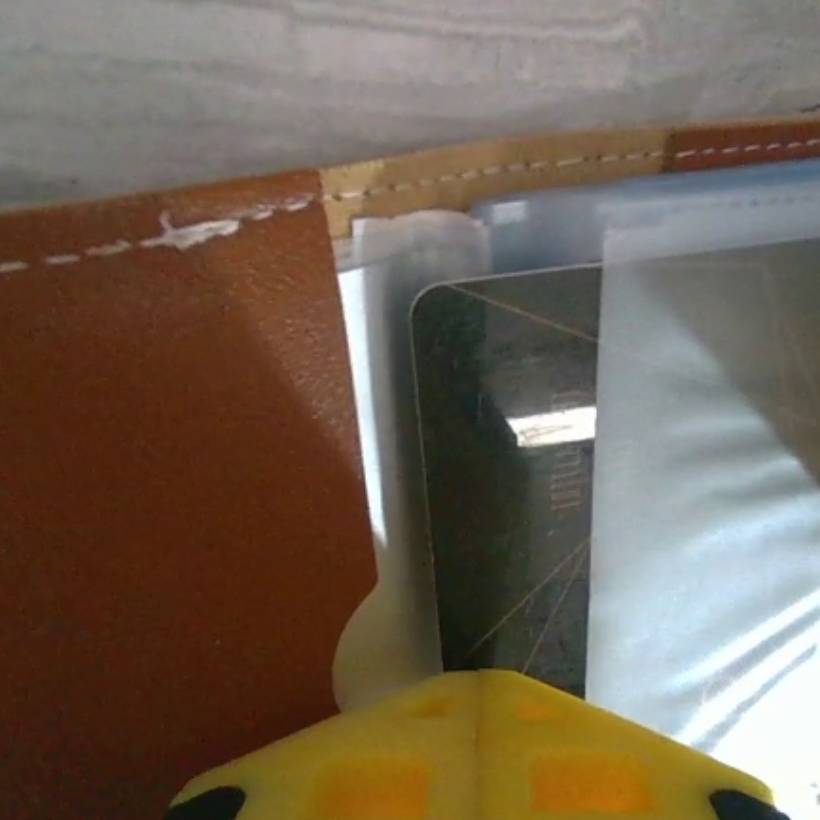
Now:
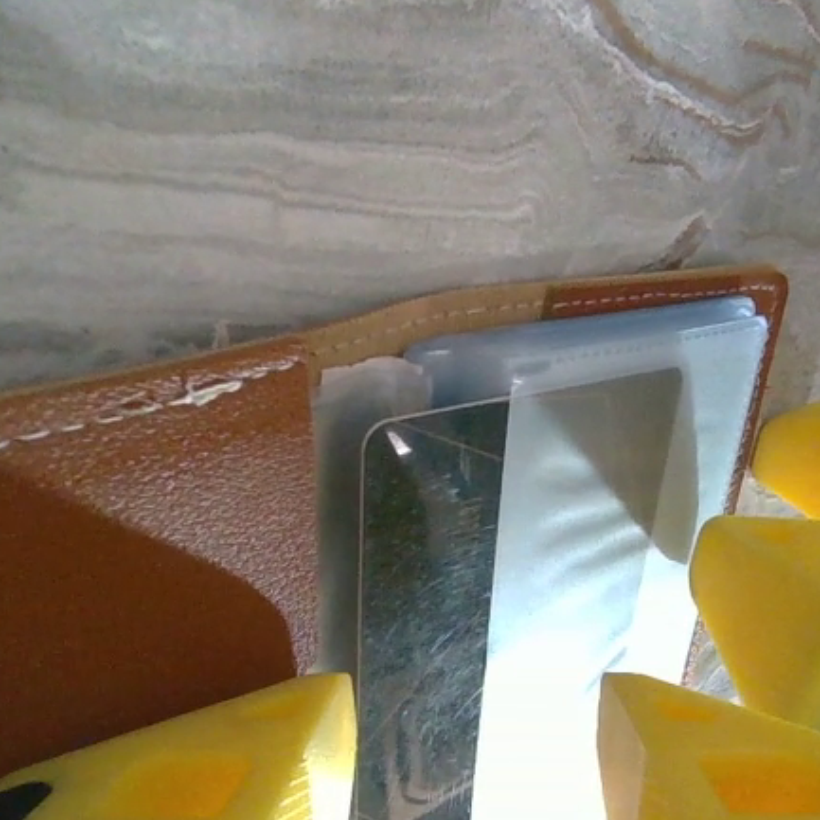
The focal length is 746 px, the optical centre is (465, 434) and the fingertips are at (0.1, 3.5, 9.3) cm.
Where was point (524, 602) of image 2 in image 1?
[644, 533]
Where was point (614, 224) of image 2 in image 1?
[762, 47]
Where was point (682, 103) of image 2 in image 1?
out of view
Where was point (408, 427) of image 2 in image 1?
[464, 293]
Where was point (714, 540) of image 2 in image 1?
out of view
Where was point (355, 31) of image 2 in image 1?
out of view
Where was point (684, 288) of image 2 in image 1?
out of view
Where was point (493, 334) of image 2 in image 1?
[590, 187]
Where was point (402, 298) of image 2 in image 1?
[463, 139]
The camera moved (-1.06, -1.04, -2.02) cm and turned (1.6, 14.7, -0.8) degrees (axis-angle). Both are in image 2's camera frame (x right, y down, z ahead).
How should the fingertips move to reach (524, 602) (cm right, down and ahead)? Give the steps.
Match in image 1: (644, 533)
Lens distortion: small
Without the rotation = (644, 533) rotated by (-1.6, -14.7, 0.8) degrees = (448, 553)
Disparity in x = 448 - 524 = -76 px
Pixels from centre = 448 - 465 = -17 px
Depth = (focal length · move right - pixels from centre · move ahead) / disparity = (746 · (-1.06) - (-17) · (-2.02)) / (-76) = (-790.76 - 34.34) / (-76) = -825.1 / (-76) = 10.9 cm
Right of the camera = (x - centre x) · depth / focal length = (524 - 465) · 10.9 / 746 = 0.9 cm
Down from the camera = (y - centre y) · depth / focal length = (602 - 434) · 10.9 / 746 = 2.5 cm
Offset = (right, down, depth) - fingertips = (0.9, 2.5, 10.9) - (0.1, 3.5, 9.3) = (0.8, -1.0, 1.6) cm
Between the fingers? no
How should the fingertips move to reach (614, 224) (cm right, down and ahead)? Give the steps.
Match in image 1: (762, 47)
Lens distortion: small
Without the rotation = (762, 47) rotated by (-1.6, -14.7, 0.8) degrees = (559, 99)
Disparity in y = 99 - 224 = -125 px
Pixels from centre = 99 - 434 = -335 px
Depth = (focal length · move down - pixels from centre · move ahead) / disparity = (746 · (-1.04) - (-335) · (-2.02)) / (-125) = (-775.84 - 676.7) / (-125) = -1452.54 / (-125) = 11.6 cm
Right of the camera = (x - centre x) · depth / focal length = (614 - 465) · 11.6 / 746 = 2.3 cm
Down from the camera = (y - centre y) · depth / focal length = (224 - 434) · 11.6 / 746 = -3.3 cm
Offset = (right, down, depth) - fingertips = (2.3, -3.3, 11.6) - (0.1, 3.5, 9.3) = (2.2, -6.8, 2.3) cm
Between the fingers? no
